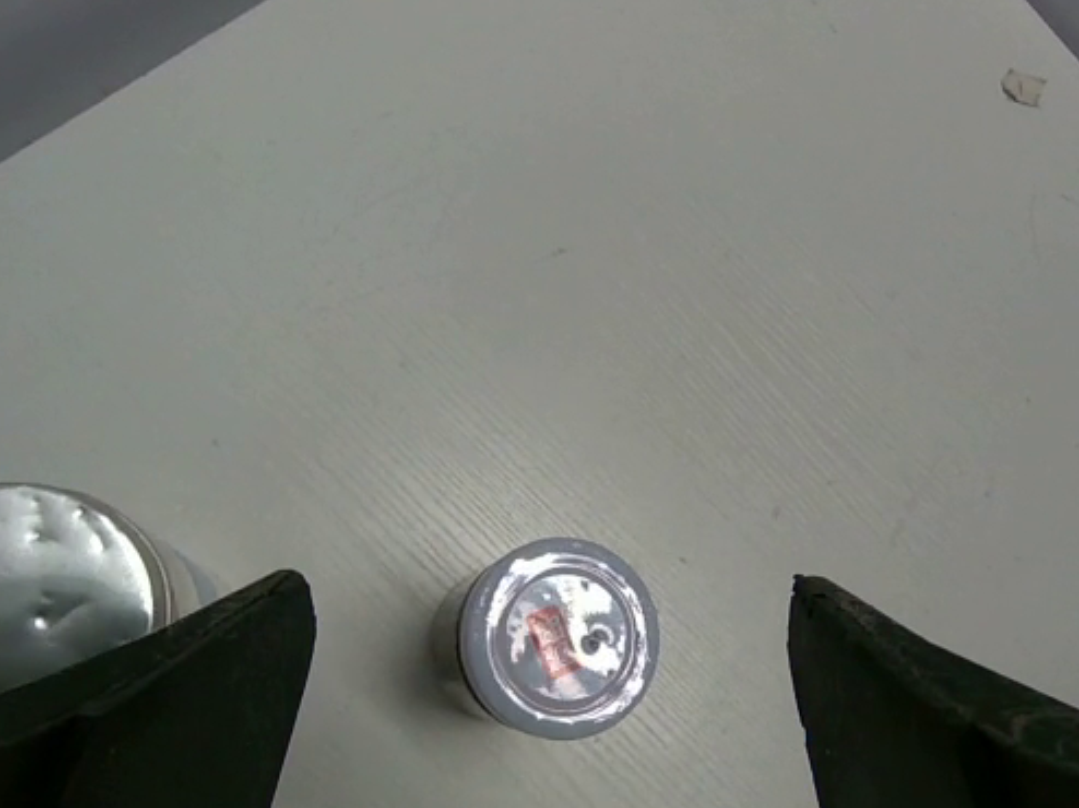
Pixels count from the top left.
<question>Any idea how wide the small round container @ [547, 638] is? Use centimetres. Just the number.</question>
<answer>6.3</answer>
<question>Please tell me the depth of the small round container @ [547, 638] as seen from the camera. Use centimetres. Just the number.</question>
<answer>25.7</answer>
